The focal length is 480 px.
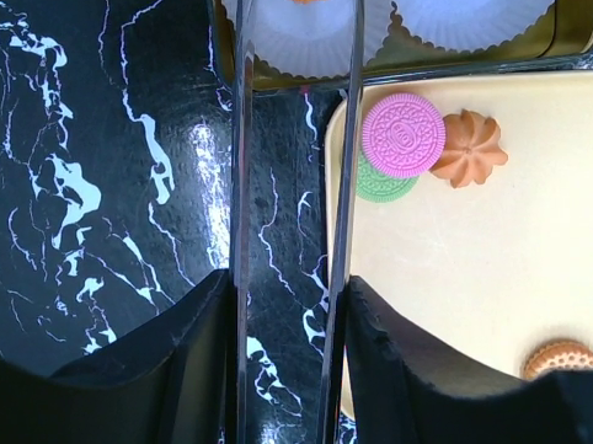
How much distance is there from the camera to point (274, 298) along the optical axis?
0.30 m

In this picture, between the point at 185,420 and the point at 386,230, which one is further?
the point at 386,230

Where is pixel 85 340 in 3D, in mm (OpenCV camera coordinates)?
(-139, 78, 313)

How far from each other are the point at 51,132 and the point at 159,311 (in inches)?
4.94

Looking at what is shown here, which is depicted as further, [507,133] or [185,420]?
[507,133]

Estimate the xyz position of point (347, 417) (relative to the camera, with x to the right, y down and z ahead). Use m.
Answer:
(0.035, 0.134, 0.327)

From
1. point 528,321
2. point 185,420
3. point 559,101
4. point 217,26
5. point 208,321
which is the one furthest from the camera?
point 528,321

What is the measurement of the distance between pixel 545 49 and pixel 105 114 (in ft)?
0.76

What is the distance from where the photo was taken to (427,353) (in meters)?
0.09

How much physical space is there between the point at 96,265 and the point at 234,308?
19.8 centimetres

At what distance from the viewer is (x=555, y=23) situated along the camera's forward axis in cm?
23.0

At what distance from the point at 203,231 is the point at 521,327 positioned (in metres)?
0.21

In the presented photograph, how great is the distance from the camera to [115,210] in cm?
28.6

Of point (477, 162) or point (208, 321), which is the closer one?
point (208, 321)

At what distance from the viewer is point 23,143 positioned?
275 millimetres

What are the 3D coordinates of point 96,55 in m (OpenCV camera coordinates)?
(-0.109, -0.091, 0.260)

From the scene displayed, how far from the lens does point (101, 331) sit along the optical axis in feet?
1.02

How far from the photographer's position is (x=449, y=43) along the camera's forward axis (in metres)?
0.23

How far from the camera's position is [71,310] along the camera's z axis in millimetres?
307

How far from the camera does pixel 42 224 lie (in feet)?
0.95

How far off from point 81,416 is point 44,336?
1.011 feet

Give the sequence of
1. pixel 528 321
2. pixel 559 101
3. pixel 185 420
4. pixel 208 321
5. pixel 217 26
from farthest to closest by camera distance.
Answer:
pixel 528 321 > pixel 559 101 > pixel 217 26 > pixel 208 321 > pixel 185 420

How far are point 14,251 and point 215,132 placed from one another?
0.15 metres
